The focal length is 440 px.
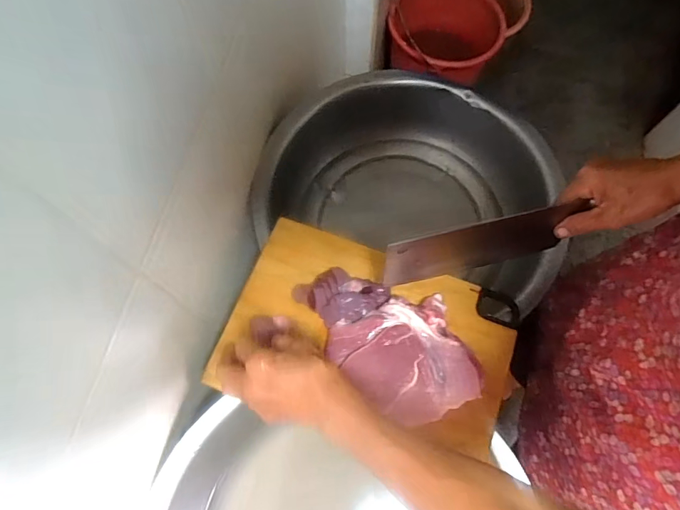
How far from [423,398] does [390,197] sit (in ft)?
1.229

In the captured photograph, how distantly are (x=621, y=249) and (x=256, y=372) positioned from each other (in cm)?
48.0

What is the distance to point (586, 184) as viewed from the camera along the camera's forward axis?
1.390 feet

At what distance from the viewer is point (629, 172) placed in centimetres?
40.3

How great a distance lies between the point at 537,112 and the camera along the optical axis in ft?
5.072

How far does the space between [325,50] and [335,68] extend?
6.9 centimetres

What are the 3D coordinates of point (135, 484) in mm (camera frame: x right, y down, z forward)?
(-237, 267, 513)

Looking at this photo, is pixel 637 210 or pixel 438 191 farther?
pixel 438 191

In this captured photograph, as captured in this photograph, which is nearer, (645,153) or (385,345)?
(385,345)

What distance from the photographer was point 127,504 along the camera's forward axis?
510 mm

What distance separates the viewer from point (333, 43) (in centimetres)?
106.6

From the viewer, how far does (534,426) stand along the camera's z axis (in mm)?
610

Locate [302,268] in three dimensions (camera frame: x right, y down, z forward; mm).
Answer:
(-47, 17, 559)

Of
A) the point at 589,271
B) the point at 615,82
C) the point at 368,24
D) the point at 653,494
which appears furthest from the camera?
the point at 615,82

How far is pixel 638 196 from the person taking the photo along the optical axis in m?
0.401

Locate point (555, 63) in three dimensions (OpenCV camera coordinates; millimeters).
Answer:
(785, -699, 1606)

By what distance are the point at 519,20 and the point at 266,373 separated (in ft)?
5.185

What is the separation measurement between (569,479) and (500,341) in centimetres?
18.0

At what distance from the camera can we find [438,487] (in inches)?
11.33

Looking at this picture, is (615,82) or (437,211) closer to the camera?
(437,211)

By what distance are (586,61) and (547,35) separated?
0.177 metres

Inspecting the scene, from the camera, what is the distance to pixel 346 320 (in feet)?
1.691

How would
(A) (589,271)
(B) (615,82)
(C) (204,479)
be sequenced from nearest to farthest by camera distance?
(C) (204,479)
(A) (589,271)
(B) (615,82)
